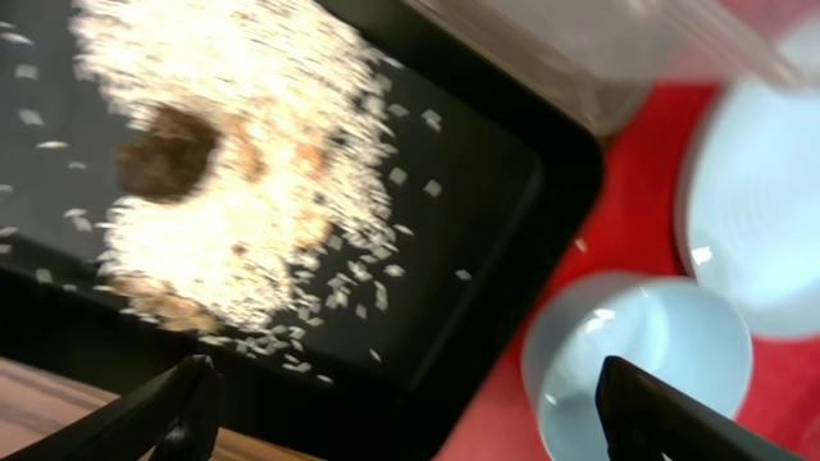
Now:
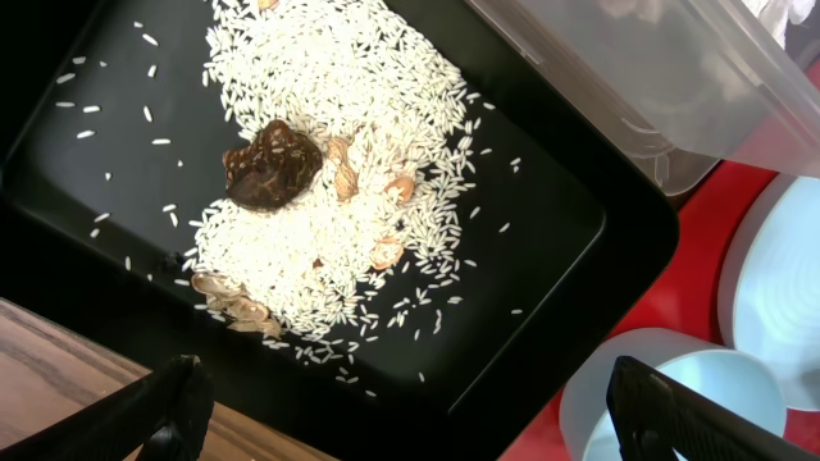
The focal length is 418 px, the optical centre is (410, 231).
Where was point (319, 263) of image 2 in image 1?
[240, 248]
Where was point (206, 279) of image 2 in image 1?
[127, 281]
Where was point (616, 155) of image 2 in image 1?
[520, 89]
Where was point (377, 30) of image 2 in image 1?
out of view
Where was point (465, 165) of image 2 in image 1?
[378, 127]
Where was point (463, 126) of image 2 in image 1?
[371, 88]
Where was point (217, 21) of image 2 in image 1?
[77, 8]
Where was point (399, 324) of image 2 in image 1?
[342, 304]
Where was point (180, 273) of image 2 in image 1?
[97, 278]
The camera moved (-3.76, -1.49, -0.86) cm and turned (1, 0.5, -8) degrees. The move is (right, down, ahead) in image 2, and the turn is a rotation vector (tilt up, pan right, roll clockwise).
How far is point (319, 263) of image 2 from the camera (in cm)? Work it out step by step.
Same point in image 1: (240, 248)
Lens distortion: small
Without the rotation = (240, 248) rotated by (-1, -0.5, 8) degrees = (234, 231)
Parallax in x = 234 − 319 = -85 px
Pixels from centre = 234 − 410 = -176 px
Depth = (focal length × move right − pixels from centre × move ahead) / parallax = (418 × (-3.76) − (-176) × (-0.86)) / (-85) = (-1571.68 − 151.36) / (-85) = -1723.04 / (-85) = 20.3 cm
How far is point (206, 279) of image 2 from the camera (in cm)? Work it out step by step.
Same point in image 1: (127, 281)
Lens distortion: small
Without the rotation = (127, 281) rotated by (-1, -0.5, 8) degrees = (116, 248)
Parallax in x = 116 − 206 = -90 px
Pixels from centre = 116 − 410 = -294 px
Depth = (focal length × move right − pixels from centre × move ahead) / parallax = (418 × (-3.76) − (-294) × (-0.86)) / (-90) = (-1571.68 − 252.84) / (-90) = -1824.52 / (-90) = 20.3 cm
